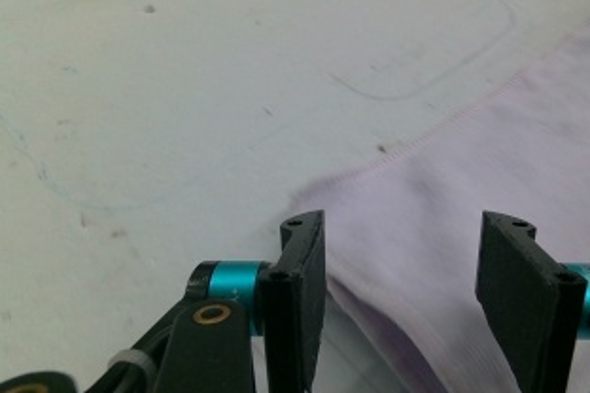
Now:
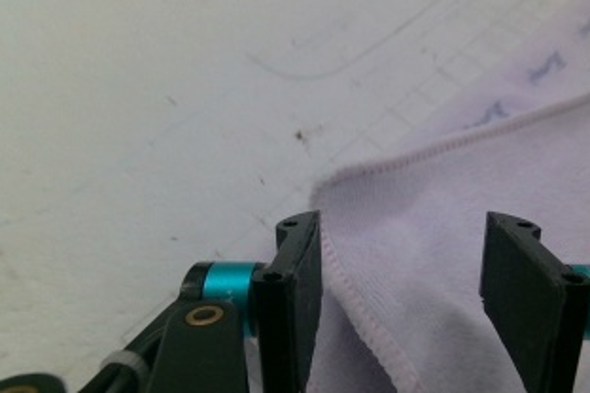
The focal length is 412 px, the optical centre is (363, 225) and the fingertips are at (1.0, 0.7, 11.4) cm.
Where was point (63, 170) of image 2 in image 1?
[175, 166]
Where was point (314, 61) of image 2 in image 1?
[392, 84]
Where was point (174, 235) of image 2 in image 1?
[272, 227]
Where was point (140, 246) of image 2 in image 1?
[243, 235]
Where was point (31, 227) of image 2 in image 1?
[149, 213]
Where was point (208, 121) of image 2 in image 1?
[300, 131]
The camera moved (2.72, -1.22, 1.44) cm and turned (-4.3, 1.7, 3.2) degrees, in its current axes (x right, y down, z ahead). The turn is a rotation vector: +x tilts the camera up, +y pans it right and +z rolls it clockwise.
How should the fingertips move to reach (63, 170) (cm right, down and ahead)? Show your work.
In image 1: (175, 166)
Lens distortion: small
Corrected for the turn = (175, 166) rotated by (4.3, -1.7, -3.2) degrees = (153, 144)
Parallax in x = 153 - 63 = 90 px
Pixels from centre = 153 - 363 = -210 px
Depth = (focal length * move right - pixels from centre * move ahead) / parallax = (412 * 2.72 - (-210) * 1.44) / 90 = (1120.64 - (-302.4)) / 90 = 1423.04 / 90 = 15.8 cm
Right of the camera = (x - centre x) * depth / focal length = (63 - 363) * 15.8 / 412 = -11.5 cm
Down from the camera = (y - centre y) * depth / focal length = (170 - 225) * 15.8 / 412 = -2.1 cm
Offset = (right, down, depth) - fingertips = (-11.5, -2.1, 15.8) - (1.0, 0.7, 11.4) = (-12.5, -2.8, 4.4) cm
Between the fingers? no
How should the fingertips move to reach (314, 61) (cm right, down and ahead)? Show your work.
In image 1: (392, 84)
Lens distortion: small
Corrected for the turn = (392, 84) rotated by (4.3, -1.7, -3.2) degrees = (371, 48)
Parallax in x = 371 - 314 = 57 px
Pixels from centre = 371 - 363 = 8 px
Depth = (focal length * move right - pixels from centre * move ahead) / parallax = (412 * 2.72 - 8 * 1.44) / 57 = (1120.64 - 11.52) / 57 = 1109.12 / 57 = 19.5 cm
Right of the camera = (x - centre x) * depth / focal length = (314 - 363) * 19.5 / 412 = -2.3 cm
Down from the camera = (y - centre y) * depth / focal length = (61 - 225) * 19.5 / 412 = -7.8 cm
Offset = (right, down, depth) - fingertips = (-2.3, -7.8, 19.5) - (1.0, 0.7, 11.4) = (-3.3, -8.5, 8.1) cm
Between the fingers? no
